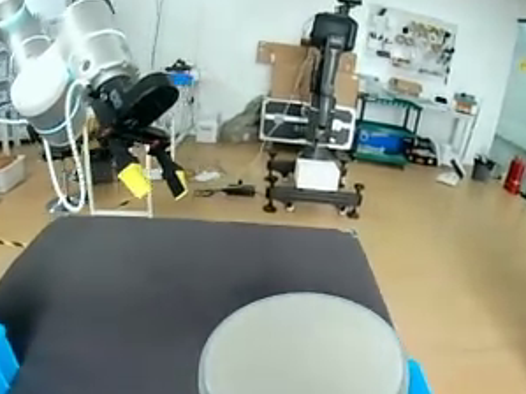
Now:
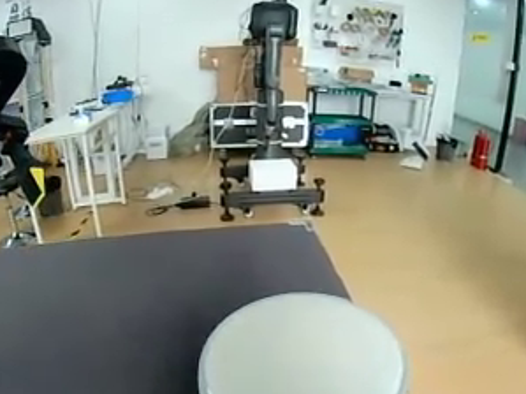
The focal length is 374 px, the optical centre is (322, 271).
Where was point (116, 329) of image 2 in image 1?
[217, 292]
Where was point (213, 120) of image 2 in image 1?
[265, 113]
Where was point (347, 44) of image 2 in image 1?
[399, 56]
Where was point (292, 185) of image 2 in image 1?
[334, 187]
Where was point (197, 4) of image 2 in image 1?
[261, 0]
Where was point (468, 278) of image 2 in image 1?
[483, 295]
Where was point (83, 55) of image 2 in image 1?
[144, 34]
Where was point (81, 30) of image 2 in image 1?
[145, 10]
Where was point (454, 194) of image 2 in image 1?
[484, 214]
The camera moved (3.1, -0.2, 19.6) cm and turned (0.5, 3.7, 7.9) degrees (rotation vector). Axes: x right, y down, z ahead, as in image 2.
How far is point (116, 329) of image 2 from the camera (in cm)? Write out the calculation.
Match in image 1: (217, 292)
Lens distortion: too large to triangulate
Depth by eye ≈ 36.4 cm
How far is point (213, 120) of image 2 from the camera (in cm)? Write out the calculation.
Match in image 1: (265, 113)
Lens distortion: too large to triangulate
Depth by eye ≈ 321.7 cm
